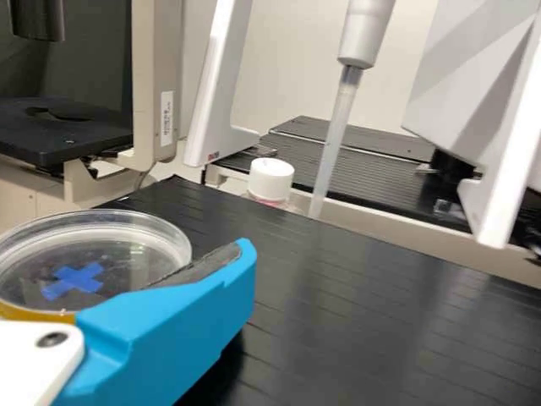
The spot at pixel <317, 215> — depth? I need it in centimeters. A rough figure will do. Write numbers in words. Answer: thirty-six centimetres
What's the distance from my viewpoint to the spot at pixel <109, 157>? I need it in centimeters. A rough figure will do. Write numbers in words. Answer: thirty-eight centimetres
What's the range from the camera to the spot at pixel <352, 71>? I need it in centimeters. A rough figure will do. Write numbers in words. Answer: thirty-three centimetres
